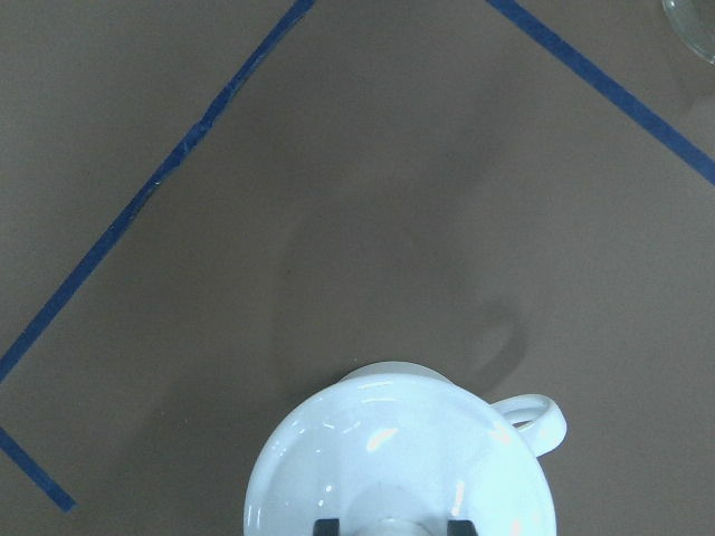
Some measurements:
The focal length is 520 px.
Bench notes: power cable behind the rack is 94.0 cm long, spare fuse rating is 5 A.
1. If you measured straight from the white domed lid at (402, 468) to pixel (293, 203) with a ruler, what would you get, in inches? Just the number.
6.8
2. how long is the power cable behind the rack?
The power cable behind the rack is 94.0 cm long.
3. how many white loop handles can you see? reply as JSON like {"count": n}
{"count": 1}
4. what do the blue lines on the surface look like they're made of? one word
Tape
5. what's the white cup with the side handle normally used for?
It's normally used for holding drinks.
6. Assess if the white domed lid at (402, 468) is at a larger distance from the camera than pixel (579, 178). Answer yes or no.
No
